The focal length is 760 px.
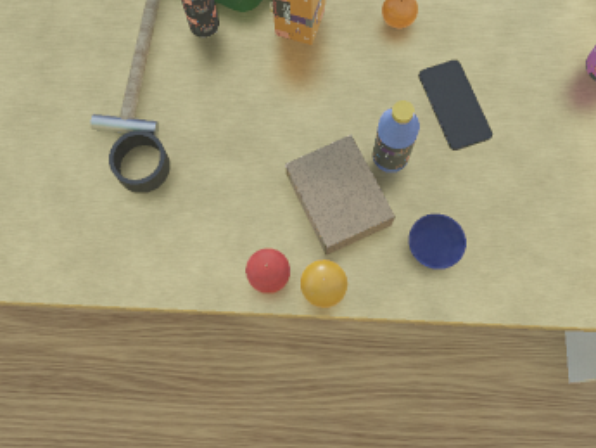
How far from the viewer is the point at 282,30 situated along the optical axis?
1262mm

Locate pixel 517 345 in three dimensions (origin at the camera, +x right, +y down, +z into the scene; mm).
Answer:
(567, 311, 2038)

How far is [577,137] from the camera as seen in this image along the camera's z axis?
4.032 ft

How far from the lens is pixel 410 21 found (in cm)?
125.2

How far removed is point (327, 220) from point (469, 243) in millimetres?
224

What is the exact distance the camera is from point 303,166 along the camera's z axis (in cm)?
116.9

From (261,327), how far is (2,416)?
731 millimetres

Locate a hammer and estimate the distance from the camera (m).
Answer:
(135, 73), 1.246 m

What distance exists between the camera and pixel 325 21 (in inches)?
50.88

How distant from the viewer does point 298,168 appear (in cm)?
116.8

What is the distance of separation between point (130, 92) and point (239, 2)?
9.59 inches

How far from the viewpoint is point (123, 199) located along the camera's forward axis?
121.6cm

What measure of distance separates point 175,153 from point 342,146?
27.9cm

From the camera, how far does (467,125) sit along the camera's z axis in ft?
4.032

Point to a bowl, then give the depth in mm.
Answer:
(437,241), 1185 mm

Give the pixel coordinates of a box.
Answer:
[339, 194]

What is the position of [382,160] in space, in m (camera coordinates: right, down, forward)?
(0.131, -0.099, 1.179)
